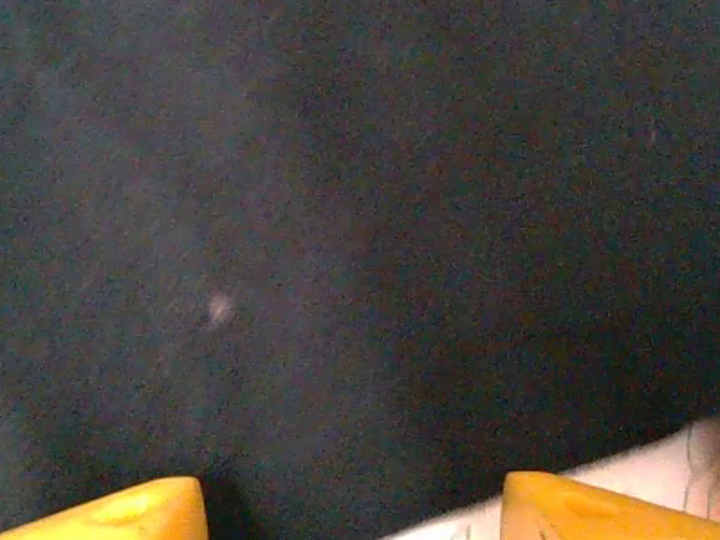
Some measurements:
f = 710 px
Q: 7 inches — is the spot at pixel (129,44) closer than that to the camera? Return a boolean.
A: true
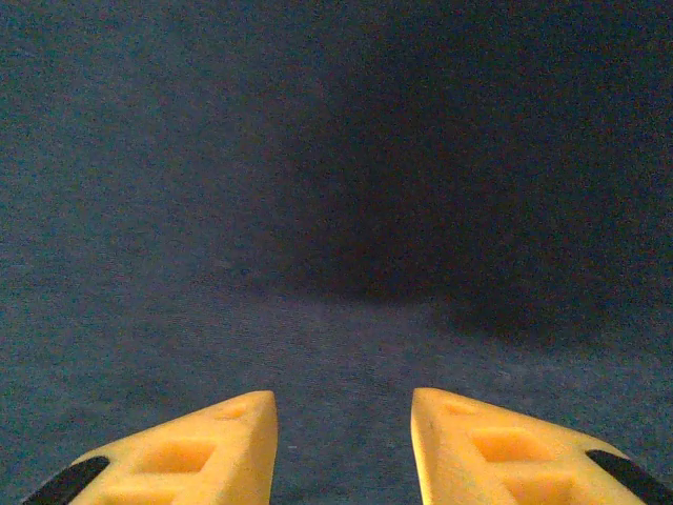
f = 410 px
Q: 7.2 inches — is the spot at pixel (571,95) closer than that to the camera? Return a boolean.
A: true
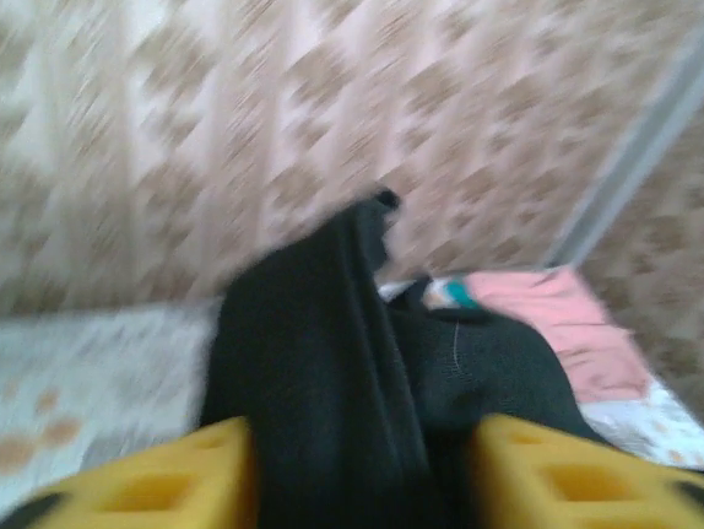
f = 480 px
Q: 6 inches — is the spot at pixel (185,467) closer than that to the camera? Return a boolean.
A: true
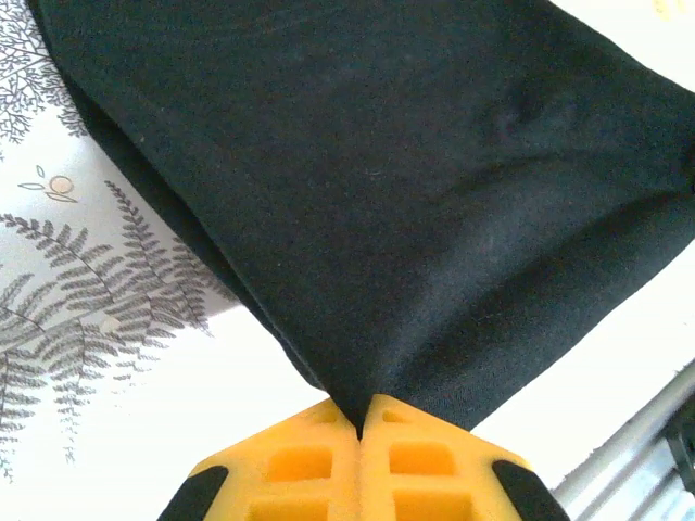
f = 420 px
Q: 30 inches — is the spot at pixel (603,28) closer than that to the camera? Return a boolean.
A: true
